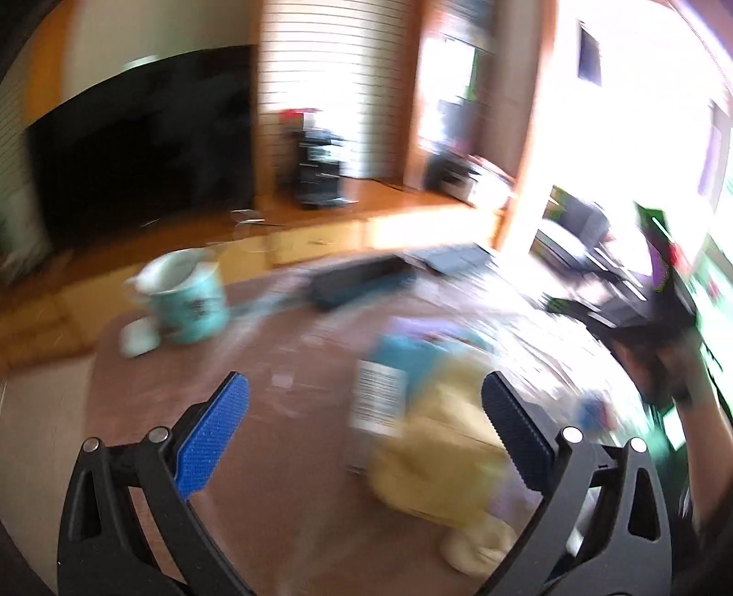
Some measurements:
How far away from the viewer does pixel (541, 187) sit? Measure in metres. 1.526 meters
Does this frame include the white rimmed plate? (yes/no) no
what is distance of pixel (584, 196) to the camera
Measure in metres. 1.890 meters
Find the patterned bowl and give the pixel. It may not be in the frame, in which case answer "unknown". unknown
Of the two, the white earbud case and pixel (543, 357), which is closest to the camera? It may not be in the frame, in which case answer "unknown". the white earbud case
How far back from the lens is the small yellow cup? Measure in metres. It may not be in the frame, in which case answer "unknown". unknown
